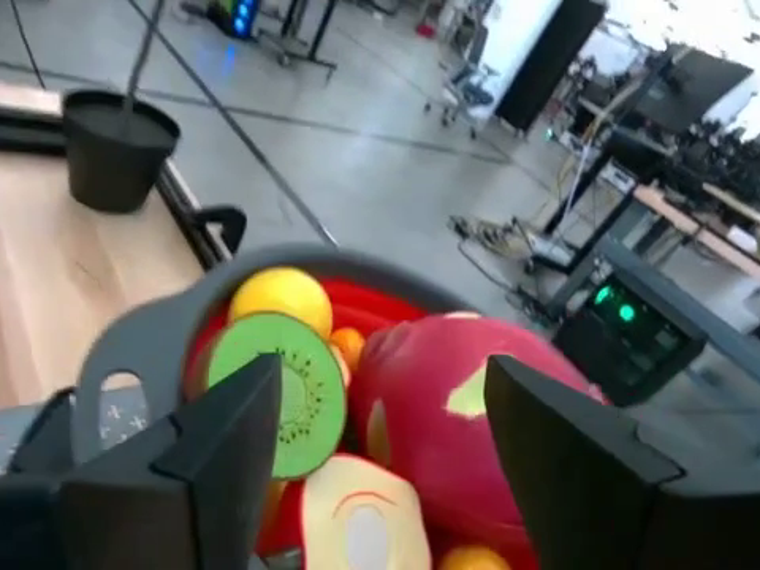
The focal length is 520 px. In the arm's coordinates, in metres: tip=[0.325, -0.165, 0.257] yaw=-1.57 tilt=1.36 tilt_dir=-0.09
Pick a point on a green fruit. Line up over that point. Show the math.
Green fruit: at (266, 333)
Spot straight below the gripper: (267, 549)
Offset right in the image ≈ -0.019 m
Offset up in the image ≈ 0.044 m
Image right, in the arm's axes = (cos(yaw), sin(yaw)) = (cos(-1.57), sin(-1.57)) = (0.001, -1.000)
Image up, in the arm's axes = (-sin(yaw), cos(yaw)) = (1.000, 0.001)
Move = offset right · image right + offset up · image up = -0.019 · (0.001, -1.000) + 0.044 · (1.000, 0.001) = (0.044, 0.019) m
Goal = tip + move = (0.325, -0.165) + (0.044, 0.019) = (0.369, -0.146) m
Length of the move = √(0.044² + 0.019²) = 0.048 m
Lined up before the move (within 0.02 m)? 0.048 ≥ 0.02, so no
